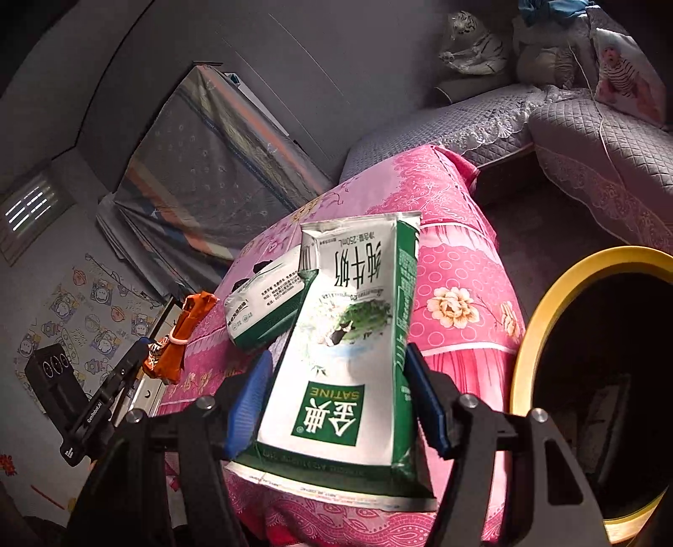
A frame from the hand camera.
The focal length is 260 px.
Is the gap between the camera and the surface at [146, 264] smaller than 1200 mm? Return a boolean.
false
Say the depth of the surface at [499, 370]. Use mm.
177 mm
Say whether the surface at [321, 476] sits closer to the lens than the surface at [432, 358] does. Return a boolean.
true
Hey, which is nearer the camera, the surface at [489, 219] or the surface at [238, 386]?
the surface at [238, 386]
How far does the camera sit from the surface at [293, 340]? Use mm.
120 mm
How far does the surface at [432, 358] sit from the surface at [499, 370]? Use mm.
62 mm
